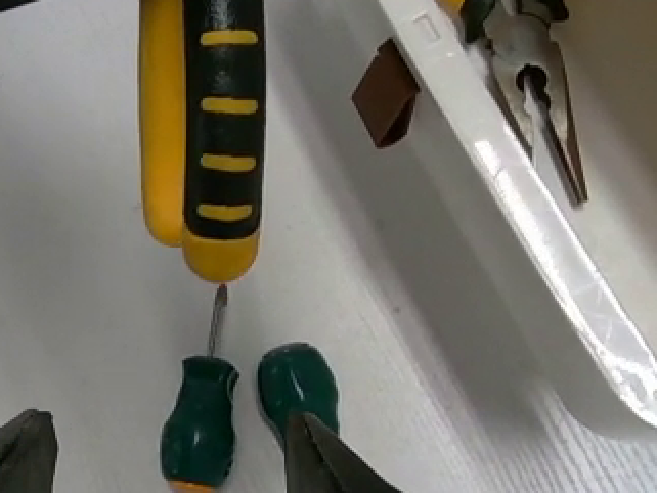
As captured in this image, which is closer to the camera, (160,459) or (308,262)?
(160,459)

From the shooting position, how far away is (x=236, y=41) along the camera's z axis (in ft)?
0.452

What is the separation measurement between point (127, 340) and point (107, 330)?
0.040 ft

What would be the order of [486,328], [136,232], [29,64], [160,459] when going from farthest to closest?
1. [29,64]
2. [136,232]
3. [486,328]
4. [160,459]

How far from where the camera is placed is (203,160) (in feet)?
0.459

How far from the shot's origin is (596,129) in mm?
299

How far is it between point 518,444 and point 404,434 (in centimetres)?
4.9

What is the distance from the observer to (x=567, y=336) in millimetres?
228

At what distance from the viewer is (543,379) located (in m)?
0.363

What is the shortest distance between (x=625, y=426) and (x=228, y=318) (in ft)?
0.668

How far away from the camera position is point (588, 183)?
295 millimetres

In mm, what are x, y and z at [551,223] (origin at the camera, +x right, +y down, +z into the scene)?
(59, -5, 229)

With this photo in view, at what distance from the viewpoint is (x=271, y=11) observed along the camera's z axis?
42.3 cm

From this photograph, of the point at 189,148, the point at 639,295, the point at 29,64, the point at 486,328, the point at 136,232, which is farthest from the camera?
the point at 29,64

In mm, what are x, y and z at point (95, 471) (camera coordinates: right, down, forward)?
(-113, 109, 371)

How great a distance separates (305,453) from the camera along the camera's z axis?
125 millimetres

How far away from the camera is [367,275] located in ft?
1.256

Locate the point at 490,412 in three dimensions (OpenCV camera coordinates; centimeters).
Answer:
(7.1, 7.3, 36.2)

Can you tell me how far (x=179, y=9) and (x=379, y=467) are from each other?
0.248 m

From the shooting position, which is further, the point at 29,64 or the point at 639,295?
the point at 29,64

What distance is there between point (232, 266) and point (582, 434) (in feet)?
0.836

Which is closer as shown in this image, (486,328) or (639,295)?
(639,295)

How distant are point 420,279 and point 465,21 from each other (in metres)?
0.120
